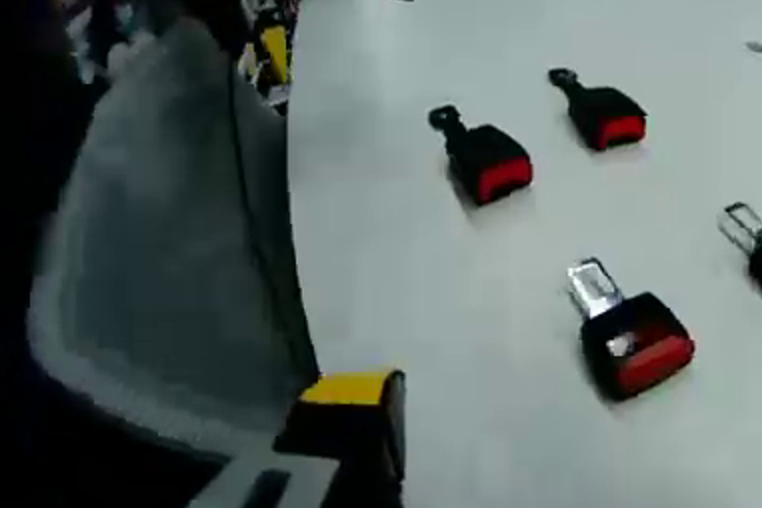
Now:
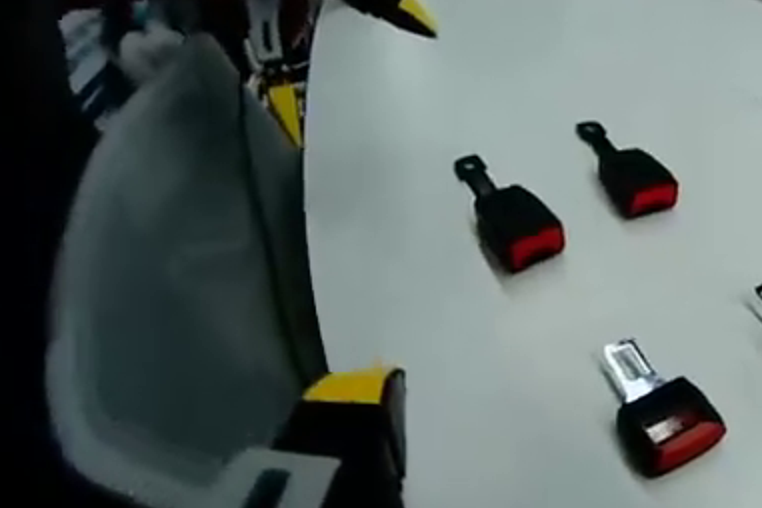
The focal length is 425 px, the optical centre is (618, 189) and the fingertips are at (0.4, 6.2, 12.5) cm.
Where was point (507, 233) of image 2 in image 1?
[475, 166]
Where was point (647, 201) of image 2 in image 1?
[615, 132]
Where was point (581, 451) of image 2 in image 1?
[544, 374]
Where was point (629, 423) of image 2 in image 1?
[594, 343]
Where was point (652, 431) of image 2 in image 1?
[613, 344]
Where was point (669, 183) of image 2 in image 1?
[637, 114]
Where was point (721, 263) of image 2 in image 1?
[692, 187]
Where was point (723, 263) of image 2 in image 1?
[694, 187]
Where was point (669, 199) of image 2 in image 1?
[637, 130]
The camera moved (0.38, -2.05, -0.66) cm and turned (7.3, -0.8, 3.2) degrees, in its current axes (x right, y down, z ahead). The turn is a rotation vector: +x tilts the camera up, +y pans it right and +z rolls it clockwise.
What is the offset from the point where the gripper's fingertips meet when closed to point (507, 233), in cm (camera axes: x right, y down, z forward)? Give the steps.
In image 1: (475, 166)
Lens distortion: too large to triangulate
Depth by eye ≈ 28.9 cm
Right of the camera ≈ -7.8 cm
Down from the camera ≈ 3.0 cm
Offset = (right, down, depth) - fingertips = (-7.8, 3.0, 28.9) - (0.4, 6.2, 12.5) = (-8.2, -3.2, 16.4) cm
Between the fingers? no
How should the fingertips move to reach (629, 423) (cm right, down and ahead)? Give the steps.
In image 1: (594, 343)
Lens distortion: too large to triangulate
Depth by eye ≈ 20.3 cm
Right of the camera ≈ 0.6 cm
Down from the camera ≈ 12.5 cm
Offset = (right, down, depth) - fingertips = (0.6, 12.5, 20.3) - (0.4, 6.2, 12.5) = (0.2, 6.3, 7.8) cm
Between the fingers? no
